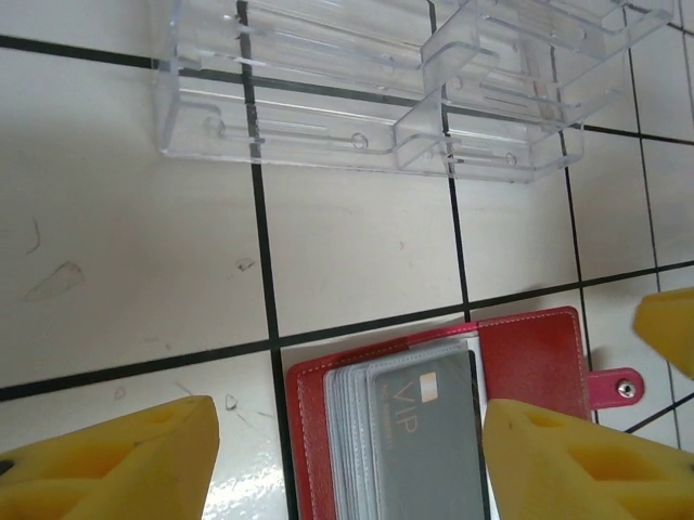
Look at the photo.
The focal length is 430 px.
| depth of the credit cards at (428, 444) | 17.7 centimetres |
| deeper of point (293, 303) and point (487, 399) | point (487, 399) |
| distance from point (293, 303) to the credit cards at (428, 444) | 8.2 centimetres |
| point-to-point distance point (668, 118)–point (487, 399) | 29.9 centimetres |
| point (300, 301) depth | 16.5 centimetres |
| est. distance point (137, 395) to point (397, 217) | 12.3 centimetres |
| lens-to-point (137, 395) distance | 13.3 centimetres |
